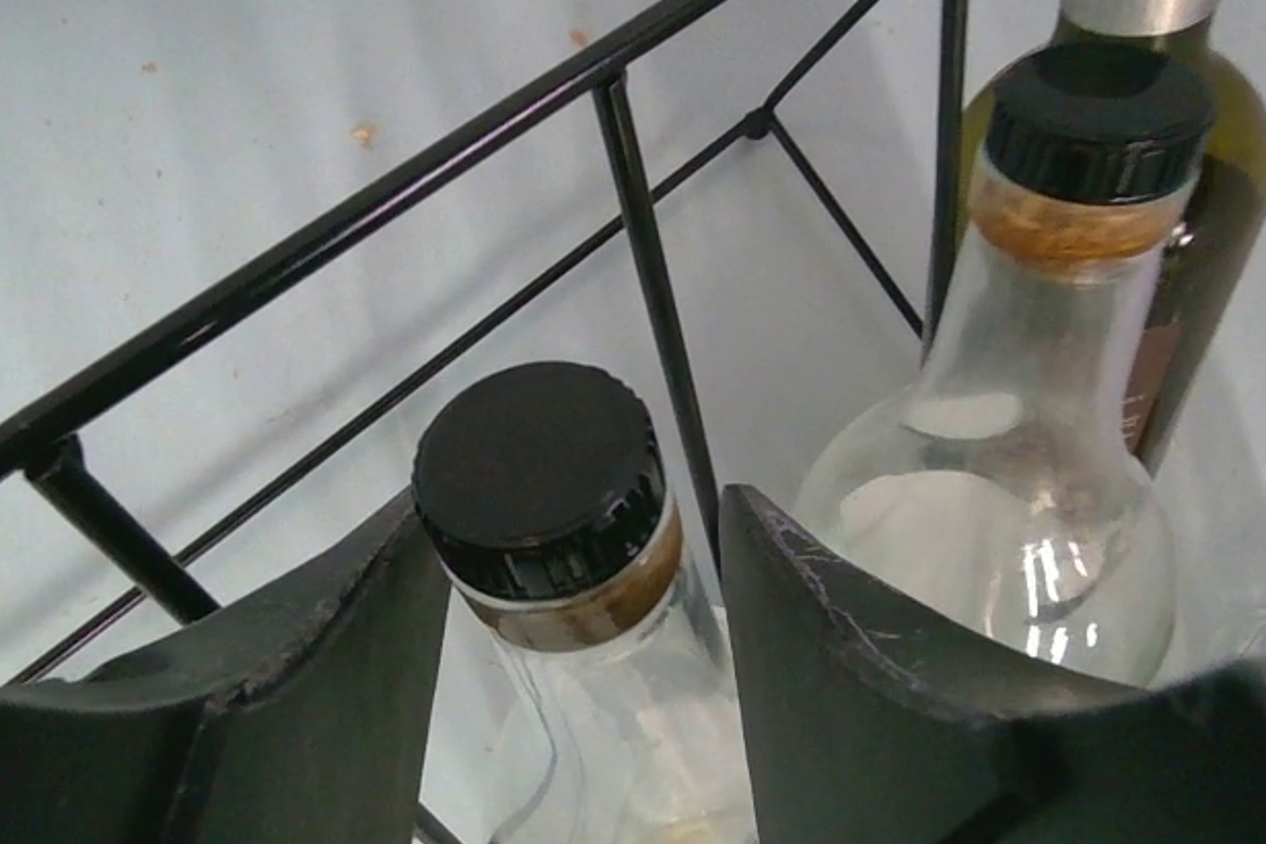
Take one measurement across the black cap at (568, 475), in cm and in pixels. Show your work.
True size ≈ 2.7 cm
Endpoints: (419, 512), (657, 453)
Size in the image = √((657 − 419)² + (512 − 453)²) = 245 px
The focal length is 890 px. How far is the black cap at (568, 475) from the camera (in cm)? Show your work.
Depth = focal length × true size / size in the image = 890 × 2.7 / 245 = 9.8 cm
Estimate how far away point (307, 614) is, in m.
0.09
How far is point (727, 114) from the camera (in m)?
0.37
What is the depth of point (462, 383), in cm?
31.8
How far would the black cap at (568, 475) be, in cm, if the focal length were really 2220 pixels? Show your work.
Depth = focal length × true size / size in the image = 2220 × 2.7 / 245 = 24.5 cm
